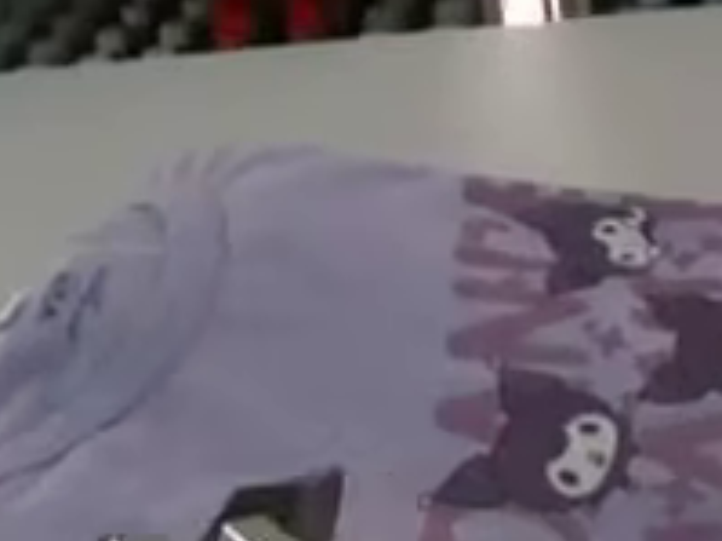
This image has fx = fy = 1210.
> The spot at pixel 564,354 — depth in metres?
0.346 meters
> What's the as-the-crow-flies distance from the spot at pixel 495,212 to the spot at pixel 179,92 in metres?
0.239 meters
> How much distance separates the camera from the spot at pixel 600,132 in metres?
0.476 meters
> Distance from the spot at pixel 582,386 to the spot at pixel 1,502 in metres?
0.167 meters
